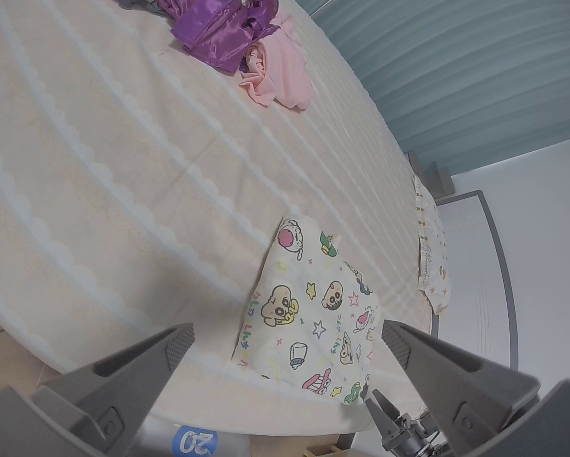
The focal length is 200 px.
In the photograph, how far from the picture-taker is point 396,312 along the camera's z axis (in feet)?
1.730

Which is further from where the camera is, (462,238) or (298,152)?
(462,238)

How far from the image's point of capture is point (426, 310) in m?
0.790

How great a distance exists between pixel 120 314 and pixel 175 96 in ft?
0.838

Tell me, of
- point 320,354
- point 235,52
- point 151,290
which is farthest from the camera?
point 235,52

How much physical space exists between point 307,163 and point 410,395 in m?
0.863

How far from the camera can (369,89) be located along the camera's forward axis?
3.945ft

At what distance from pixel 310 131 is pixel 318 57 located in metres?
0.479

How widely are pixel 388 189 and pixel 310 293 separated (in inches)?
24.31

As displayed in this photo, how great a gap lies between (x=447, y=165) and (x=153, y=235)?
2.032 meters

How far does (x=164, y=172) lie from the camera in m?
0.191

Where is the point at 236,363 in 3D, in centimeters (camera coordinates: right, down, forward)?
(-5.4, 14.8, 19.4)

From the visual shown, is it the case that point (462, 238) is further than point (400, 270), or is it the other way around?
point (462, 238)

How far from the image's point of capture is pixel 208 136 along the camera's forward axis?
237 millimetres

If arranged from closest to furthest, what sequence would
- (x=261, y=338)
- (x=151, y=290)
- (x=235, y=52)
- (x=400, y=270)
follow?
(x=151, y=290)
(x=261, y=338)
(x=235, y=52)
(x=400, y=270)

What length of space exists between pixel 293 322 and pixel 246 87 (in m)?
0.361

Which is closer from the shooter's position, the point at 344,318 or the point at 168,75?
the point at 168,75

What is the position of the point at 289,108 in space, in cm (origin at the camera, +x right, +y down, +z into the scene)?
(1.0, -24.8, 37.9)

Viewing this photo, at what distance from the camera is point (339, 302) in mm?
286

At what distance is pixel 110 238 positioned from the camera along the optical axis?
0.143 metres

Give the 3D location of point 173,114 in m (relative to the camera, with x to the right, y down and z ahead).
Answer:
(-0.137, -0.140, 0.208)

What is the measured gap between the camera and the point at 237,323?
0.683 feet

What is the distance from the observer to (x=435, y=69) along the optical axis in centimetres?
90.3
